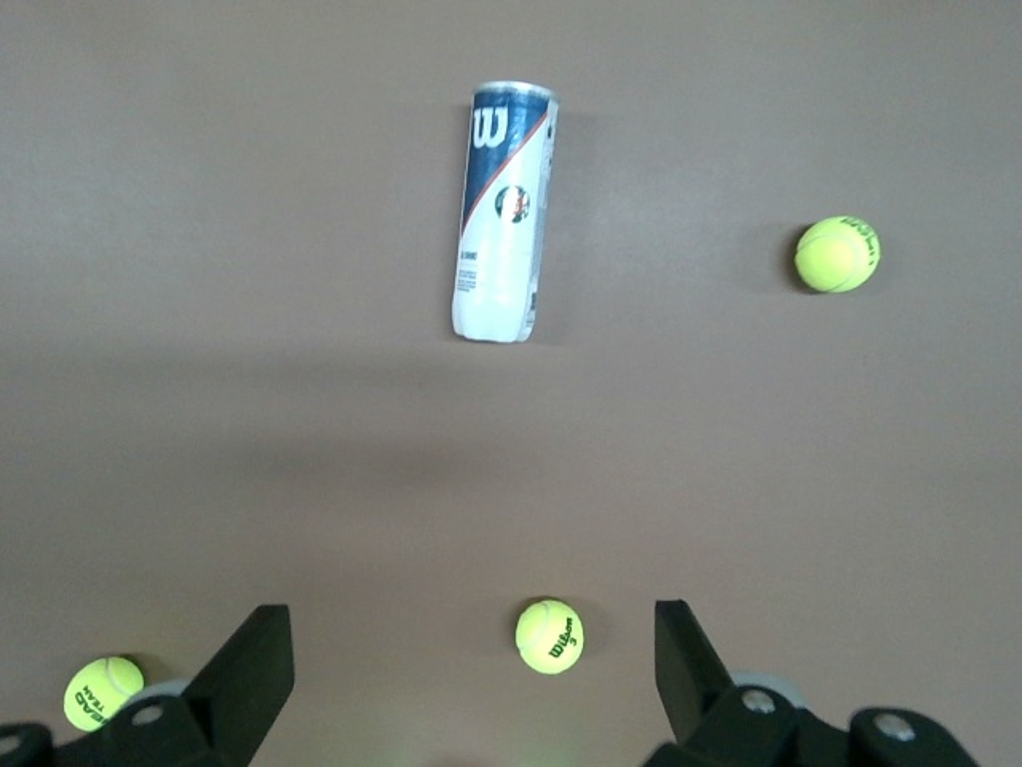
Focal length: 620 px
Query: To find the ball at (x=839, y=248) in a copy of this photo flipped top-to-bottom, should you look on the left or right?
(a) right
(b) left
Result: (a) right
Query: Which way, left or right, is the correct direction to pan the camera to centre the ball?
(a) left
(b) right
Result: (b) right
